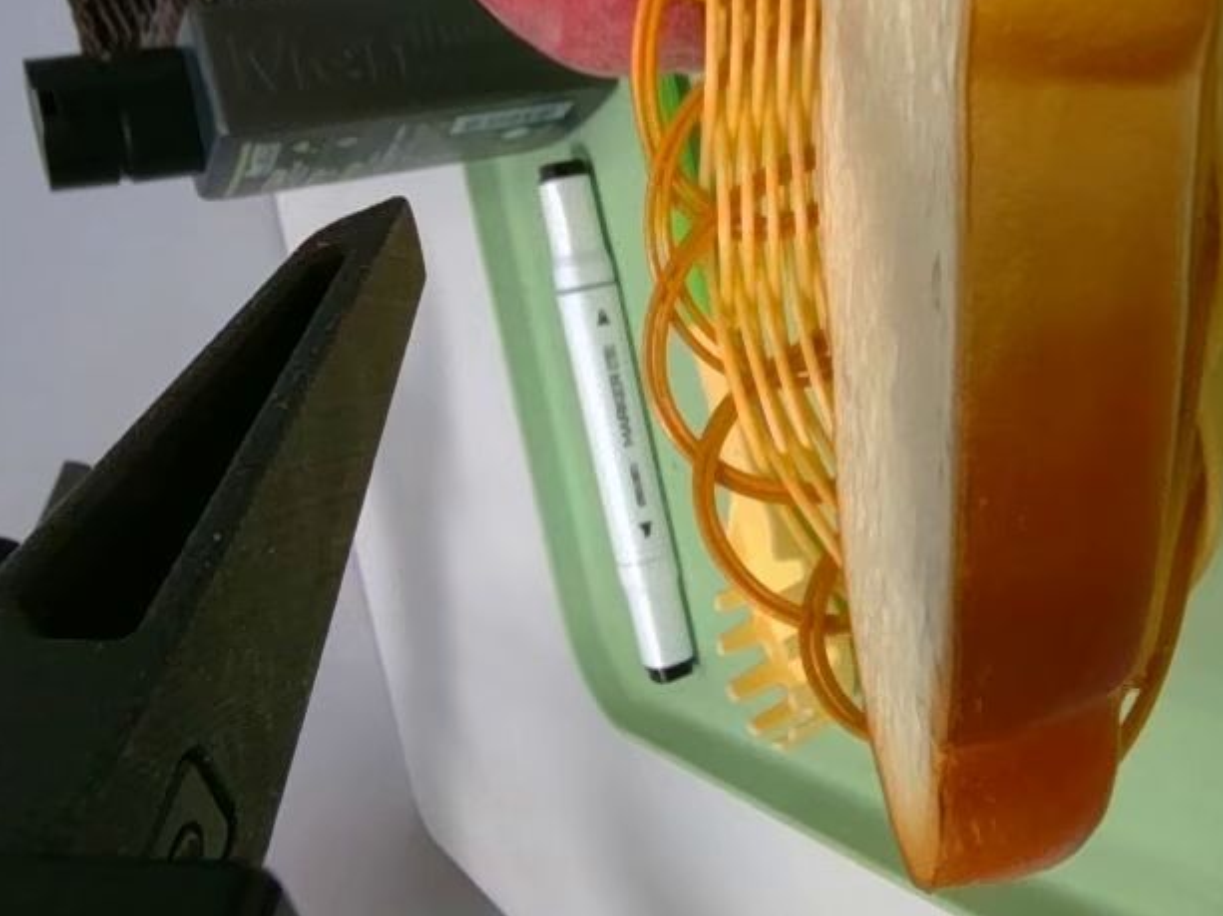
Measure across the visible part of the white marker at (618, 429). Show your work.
Actual size ≈ 15.0 cm
Edge pixels: (560, 163), (673, 679)
Size in pixels = √((673 - 560)² + (679 - 163)²) = 528 px
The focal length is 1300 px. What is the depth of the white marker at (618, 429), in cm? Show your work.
Distance = focal length × actual size / size in pixels = 1300 × 15.0 / 528 = 36.9 cm
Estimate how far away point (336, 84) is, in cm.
30.5
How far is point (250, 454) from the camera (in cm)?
8.5
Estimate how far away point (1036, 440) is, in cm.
8.5
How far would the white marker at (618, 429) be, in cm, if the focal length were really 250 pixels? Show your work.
Distance = focal length × actual size / size in pixels = 250 × 15.0 / 528 = 7.1 cm
